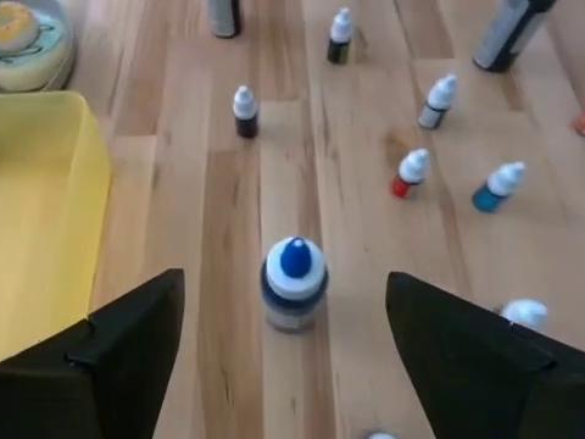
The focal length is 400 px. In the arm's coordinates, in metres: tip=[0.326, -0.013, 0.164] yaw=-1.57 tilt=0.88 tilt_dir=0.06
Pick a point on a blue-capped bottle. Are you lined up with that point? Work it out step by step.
Blue-capped bottle: pixel (291, 283)
Going straight down, the gripper lands at: (292, 382)
Gap right in the picture ≈ 0.001 m
Gap up in the picture ≈ 0.027 m
Picture right, in the arm's axes = (cos(yaw), sin(yaw)) = (cos(-1.57), sin(-1.57)) = (0.001, -1.000)
Picture up, in the arm's axes = (-sin(yaw), cos(yaw)) = (1.000, 0.001)
Move = gap right * picture right + gap up * picture up = 0.001 * (0.001, -1.000) + 0.027 * (1.000, 0.001) = (0.027, -0.001) m
Target = tip + move = (0.326, -0.013) + (0.027, -0.001) = (0.353, -0.014) m
Distance to move = sqrt(0.027^2 + (-0.001)^2) = 0.027 m
Lined up (within 0.02 m)? 0.027 >= 0.02, so no
